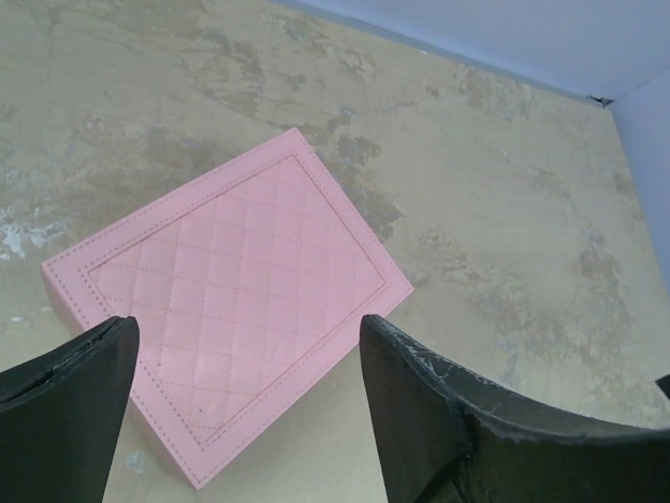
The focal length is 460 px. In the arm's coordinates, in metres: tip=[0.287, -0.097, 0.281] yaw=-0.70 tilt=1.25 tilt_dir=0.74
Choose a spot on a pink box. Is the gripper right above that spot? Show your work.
Pink box: at (246, 267)
Spot straight below the gripper: (165, 381)
Error right in the image ≈ 0.051 m
Error up in the image ≈ 0.082 m
Image right, in the arm's axes = (cos(yaw), sin(yaw)) = (cos(-0.70), sin(-0.70)) = (0.765, -0.644)
Image up, in the arm's axes = (-sin(yaw), cos(yaw)) = (0.644, 0.765)
Move = error right * image right + error up * image up = 0.051 * (0.765, -0.644) + 0.082 * (0.644, 0.765) = (0.092, 0.030) m
Target = tip + move = (0.287, -0.097) + (0.092, 0.030) = (0.379, -0.067) m
Distance to move = sqrt(0.092^2 + 0.030^2) = 0.097 m
Lined up (within 0.02 m)? 0.097 >= 0.02, so no
